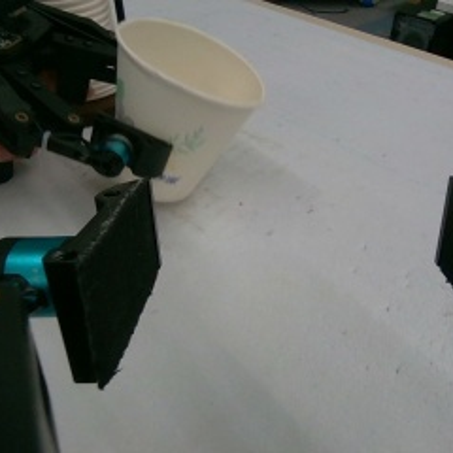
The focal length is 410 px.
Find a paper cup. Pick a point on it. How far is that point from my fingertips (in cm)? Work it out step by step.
Where the fingertips would meet: at (298, 250), depth ≈ 11.2 cm
Paper cup: at (184, 63), depth ≈ 25.2 cm
Forward = object depth - fingertip depth = 25.2 - 11.2 = 14.0 cm
Right of the fingertips ≈ -5.9 cm
Down from the fingertips ≈ -10.7 cm
Distance = √(forward² + right² + down²) = √(14.0² + (-5.9)² + (-10.7)²) = 18.6 cm
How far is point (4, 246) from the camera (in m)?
0.082
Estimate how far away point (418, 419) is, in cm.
17.1
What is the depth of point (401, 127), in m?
0.340
